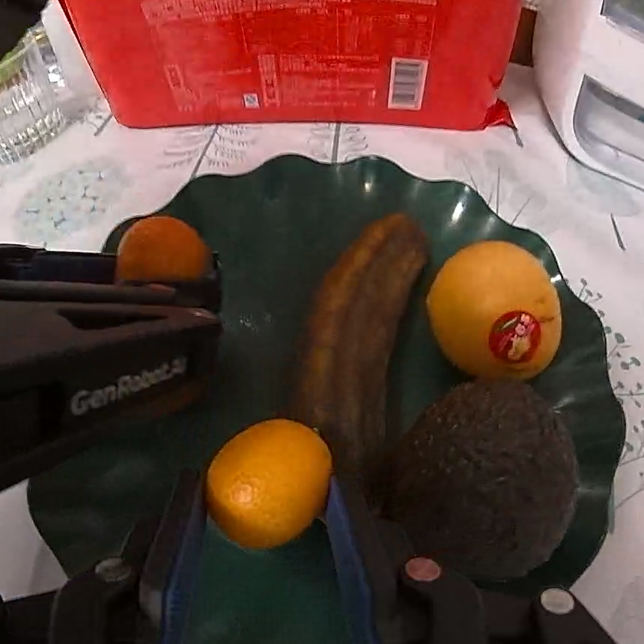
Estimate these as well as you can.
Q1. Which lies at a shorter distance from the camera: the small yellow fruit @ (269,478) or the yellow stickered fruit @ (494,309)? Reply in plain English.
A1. The small yellow fruit @ (269,478) and the yellow stickered fruit @ (494,309) differ in depth, and the closer of them is the small yellow fruit.

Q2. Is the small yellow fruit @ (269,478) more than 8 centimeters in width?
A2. Nope.

